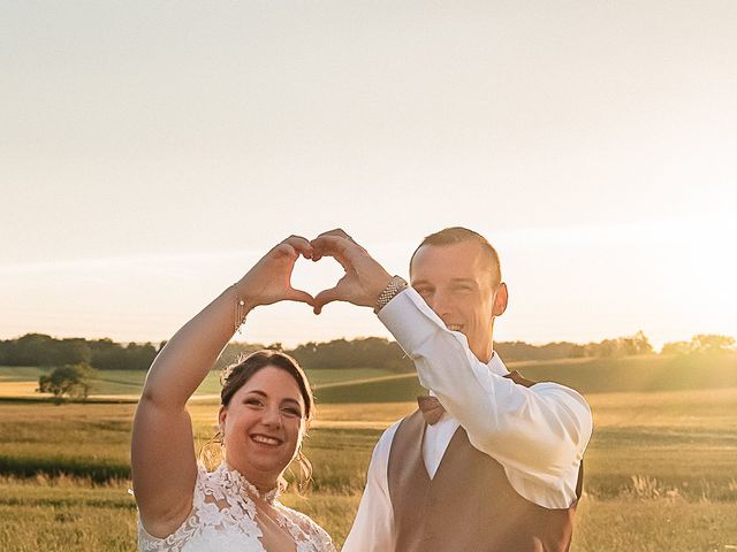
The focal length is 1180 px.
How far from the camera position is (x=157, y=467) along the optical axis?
3.57 meters

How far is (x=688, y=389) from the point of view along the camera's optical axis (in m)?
27.8

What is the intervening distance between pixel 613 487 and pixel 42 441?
31.6ft

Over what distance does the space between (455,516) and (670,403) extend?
2392cm

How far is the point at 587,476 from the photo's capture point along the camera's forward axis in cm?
1683

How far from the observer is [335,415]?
2355 centimetres

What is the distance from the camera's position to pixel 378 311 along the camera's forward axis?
3314 millimetres

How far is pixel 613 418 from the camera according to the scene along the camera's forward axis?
2477 centimetres

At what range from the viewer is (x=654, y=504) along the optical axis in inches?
574

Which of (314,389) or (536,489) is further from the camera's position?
(314,389)

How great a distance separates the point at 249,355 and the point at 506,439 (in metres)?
1.14

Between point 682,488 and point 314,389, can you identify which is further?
point 682,488

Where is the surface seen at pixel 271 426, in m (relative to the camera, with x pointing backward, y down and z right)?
(-4.01, 0.51, -0.33)

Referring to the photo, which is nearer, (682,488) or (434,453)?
(434,453)

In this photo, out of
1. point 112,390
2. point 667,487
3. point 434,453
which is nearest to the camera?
point 434,453

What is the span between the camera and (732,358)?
26859 mm

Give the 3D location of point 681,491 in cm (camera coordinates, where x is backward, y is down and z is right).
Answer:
(-1622, 297, 430)

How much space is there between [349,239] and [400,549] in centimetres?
109

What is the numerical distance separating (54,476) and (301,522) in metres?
14.1

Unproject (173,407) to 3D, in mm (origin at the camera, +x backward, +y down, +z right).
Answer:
(-3488, 390, -578)

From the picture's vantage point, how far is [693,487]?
16750 millimetres

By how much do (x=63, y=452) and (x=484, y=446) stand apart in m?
16.2

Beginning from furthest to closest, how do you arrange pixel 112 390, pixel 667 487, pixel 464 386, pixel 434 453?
pixel 112 390
pixel 667 487
pixel 434 453
pixel 464 386
